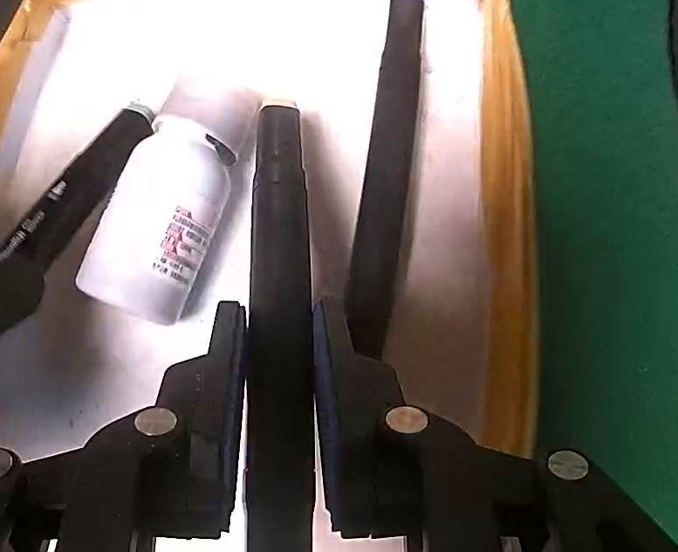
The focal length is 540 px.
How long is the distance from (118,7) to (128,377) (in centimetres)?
14.2

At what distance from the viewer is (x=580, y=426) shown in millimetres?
155

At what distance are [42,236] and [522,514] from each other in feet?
0.458

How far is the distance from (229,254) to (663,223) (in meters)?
0.150

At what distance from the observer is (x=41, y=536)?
6.6 cm

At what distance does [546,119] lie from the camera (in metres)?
0.175

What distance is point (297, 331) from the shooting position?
125 mm

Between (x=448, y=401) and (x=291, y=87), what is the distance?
0.113 m

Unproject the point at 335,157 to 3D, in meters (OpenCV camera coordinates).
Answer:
(-0.001, -0.037, 0.168)

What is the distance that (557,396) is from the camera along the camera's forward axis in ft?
0.518

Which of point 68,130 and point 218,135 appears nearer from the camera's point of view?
point 218,135

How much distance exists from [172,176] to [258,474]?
8.4cm

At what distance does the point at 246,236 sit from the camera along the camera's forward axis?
0.556 ft

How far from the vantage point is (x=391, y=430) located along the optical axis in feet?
0.273

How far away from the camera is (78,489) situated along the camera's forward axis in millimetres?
65

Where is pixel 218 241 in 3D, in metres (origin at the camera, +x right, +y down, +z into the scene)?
(-0.039, -0.011, 0.170)

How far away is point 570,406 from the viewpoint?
156mm

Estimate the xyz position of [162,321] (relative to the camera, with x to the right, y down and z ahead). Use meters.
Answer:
(-0.051, 0.014, 0.152)

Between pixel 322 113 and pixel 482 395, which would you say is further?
pixel 322 113

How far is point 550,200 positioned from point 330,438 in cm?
11.9
